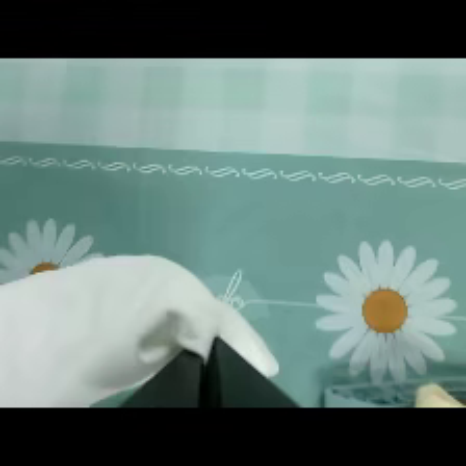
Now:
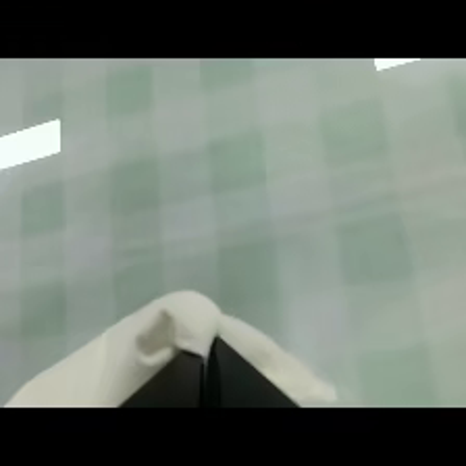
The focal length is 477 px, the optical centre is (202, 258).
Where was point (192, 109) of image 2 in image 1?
out of view
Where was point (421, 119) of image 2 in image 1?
out of view
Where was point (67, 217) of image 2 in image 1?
out of view
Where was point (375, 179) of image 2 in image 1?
out of view
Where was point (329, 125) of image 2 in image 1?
out of view
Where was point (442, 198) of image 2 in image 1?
out of view
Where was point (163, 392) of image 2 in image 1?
on the gripper
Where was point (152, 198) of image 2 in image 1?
out of view
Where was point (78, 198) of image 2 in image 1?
out of view
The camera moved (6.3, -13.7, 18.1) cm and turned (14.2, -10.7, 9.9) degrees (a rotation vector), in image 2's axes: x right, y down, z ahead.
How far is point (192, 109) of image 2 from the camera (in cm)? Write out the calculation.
Same point in image 1: out of view, so can't triangulate
Depth ~ 33.4 cm
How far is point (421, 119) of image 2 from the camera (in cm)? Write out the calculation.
Same point in image 1: out of view, so can't triangulate
Depth ~ 28.6 cm
